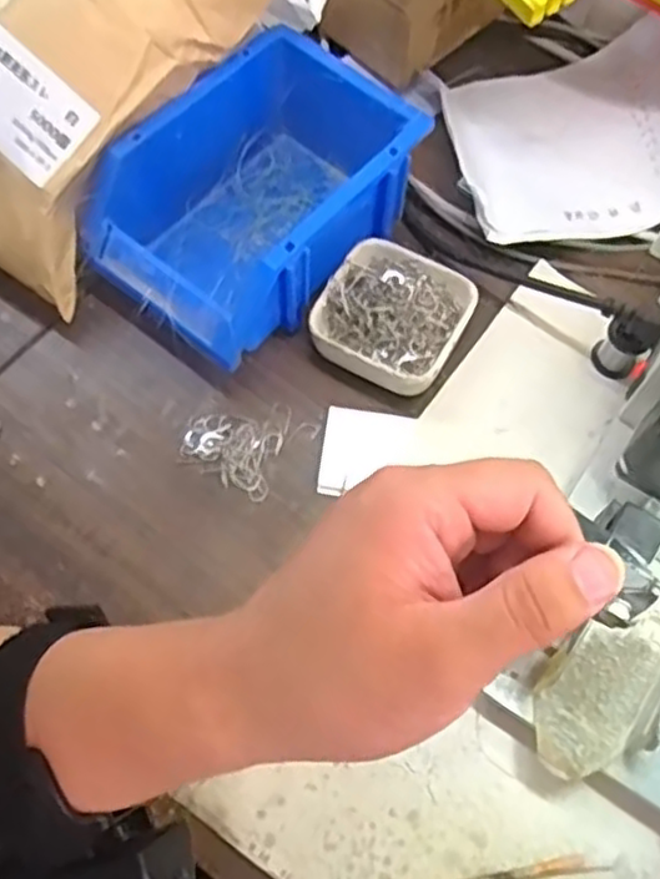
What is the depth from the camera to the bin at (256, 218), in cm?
48.4
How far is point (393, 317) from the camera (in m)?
0.468
